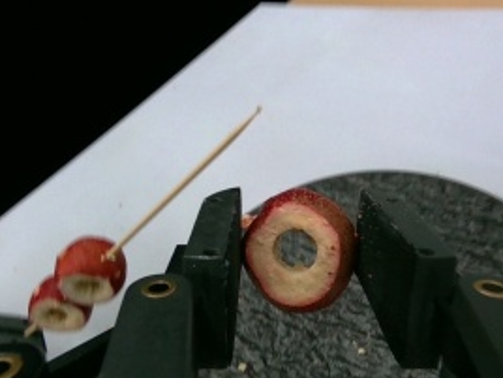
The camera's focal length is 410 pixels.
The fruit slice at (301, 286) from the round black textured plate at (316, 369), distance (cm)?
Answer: 12.6
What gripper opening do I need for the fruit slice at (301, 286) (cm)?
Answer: 2.4
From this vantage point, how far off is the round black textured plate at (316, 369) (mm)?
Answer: 193
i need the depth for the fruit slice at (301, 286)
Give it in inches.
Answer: 3.4
